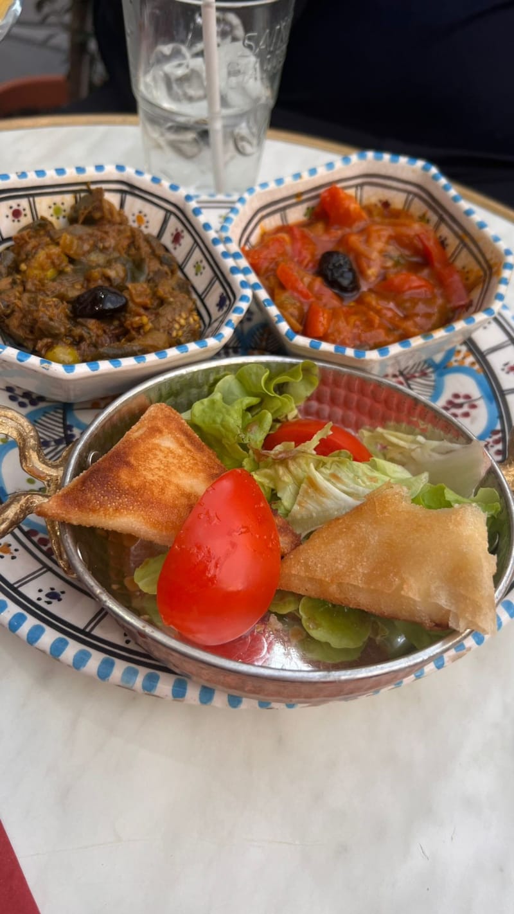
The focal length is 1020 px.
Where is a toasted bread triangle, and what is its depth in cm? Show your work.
Location: (401, 563)
Opposite edges: (286, 556), (492, 572)
Apparent size = sqrt((492 - 286)**2 + (572 - 556)**2) = 207 px
Physical size ~ 7.2 cm
Distance = focal length * physical size / apparent size = 1020 * 7.2 / 207 = 35.5 cm
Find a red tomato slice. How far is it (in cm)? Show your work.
Location: (221, 563)
Opposite edges: (197, 643), (248, 474)
Apparent size = sqrt((248 - 197)**2 + (643 - 474)**2) = 177 px
Physical size ~ 6.0 cm
Distance = focal length * physical size / apparent size = 1020 * 6.0 / 177 = 34.6 cm
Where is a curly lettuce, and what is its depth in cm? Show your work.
Location: (249, 409)
Opposite edges: (203, 441), (315, 365)
Apparent size = sqrt((315 - 203)**2 + (441 - 365)**2) = 135 px
Physical size ~ 5.6 cm
Distance = focal length * physical size / apparent size = 1020 * 5.6 / 135 = 42.3 cm
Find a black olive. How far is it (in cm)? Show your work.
Location: (97, 303)
Opposite edges: (71, 306), (126, 299)
Apparent size = sqrt((126 - 71)**2 + (306 - 299)**2) = 55 px
Physical size ~ 2.4 cm
Distance = focal length * physical size / apparent size = 1020 * 2.4 / 55 = 44.5 cm
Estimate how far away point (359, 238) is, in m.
0.52
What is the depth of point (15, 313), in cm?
45.0
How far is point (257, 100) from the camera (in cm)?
54.4
